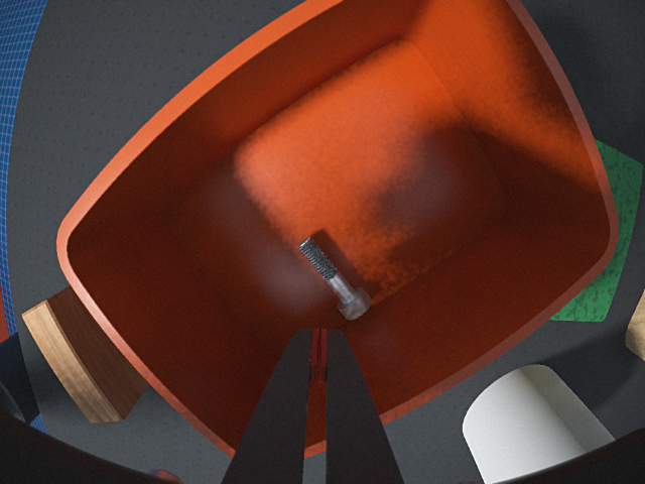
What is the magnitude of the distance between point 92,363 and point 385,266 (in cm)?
16.1

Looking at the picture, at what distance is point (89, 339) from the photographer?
0.133m

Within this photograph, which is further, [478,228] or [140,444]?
[140,444]

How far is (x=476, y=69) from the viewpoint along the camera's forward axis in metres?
0.097

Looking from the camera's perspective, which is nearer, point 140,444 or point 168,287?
point 168,287

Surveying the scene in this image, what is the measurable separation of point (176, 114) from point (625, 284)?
0.279 metres

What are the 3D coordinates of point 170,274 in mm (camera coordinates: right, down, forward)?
(-66, 14, 127)

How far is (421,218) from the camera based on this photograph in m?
0.146

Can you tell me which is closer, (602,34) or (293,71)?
(293,71)

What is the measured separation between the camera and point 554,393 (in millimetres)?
140

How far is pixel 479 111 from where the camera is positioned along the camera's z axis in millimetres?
116

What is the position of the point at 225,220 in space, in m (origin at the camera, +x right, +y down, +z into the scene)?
(-0.046, -0.010, 0.147)

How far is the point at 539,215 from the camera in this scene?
11.5cm

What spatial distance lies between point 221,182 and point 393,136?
0.269ft

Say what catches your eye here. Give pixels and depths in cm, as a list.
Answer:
- bolt (349, 297): 14.4 cm
- mug (529, 425): 13.0 cm
- bin (380, 176): 14.1 cm
- block (85, 358): 12.5 cm

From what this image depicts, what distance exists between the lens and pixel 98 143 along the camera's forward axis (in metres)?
0.140

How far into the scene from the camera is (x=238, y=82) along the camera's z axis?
74 millimetres

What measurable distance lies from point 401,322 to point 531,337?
109 millimetres
